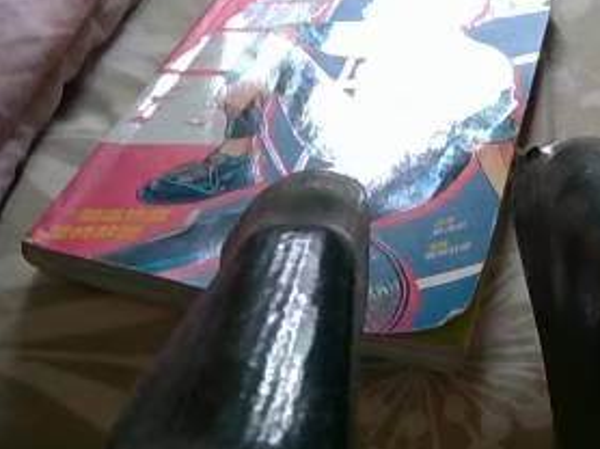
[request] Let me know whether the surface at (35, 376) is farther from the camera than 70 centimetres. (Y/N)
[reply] N
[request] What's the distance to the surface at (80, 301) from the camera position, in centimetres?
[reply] 28.6 centimetres
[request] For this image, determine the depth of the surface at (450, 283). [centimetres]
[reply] 25.9 centimetres
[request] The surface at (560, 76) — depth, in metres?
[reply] 0.342 metres
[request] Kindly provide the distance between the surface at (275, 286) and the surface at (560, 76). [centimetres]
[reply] 30.1 centimetres
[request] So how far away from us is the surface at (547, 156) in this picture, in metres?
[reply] 0.097 metres
